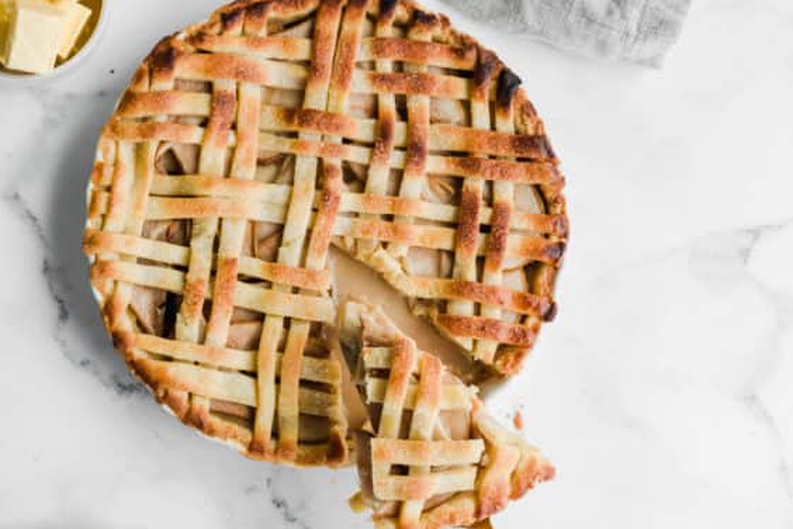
Along the viewing direction, how far away is the pie near [314, 185]? Answer: Estimated at 0.941 m.
Could you work out the distance between the pie near [314, 185] and the spot at pixel [654, 266]? Answer: That's roughly 0.211 m.
What's the z-distance of the spot at pixel [452, 177] from the camera? Answer: The spot at pixel [452, 177] sits about 0.955 m away.
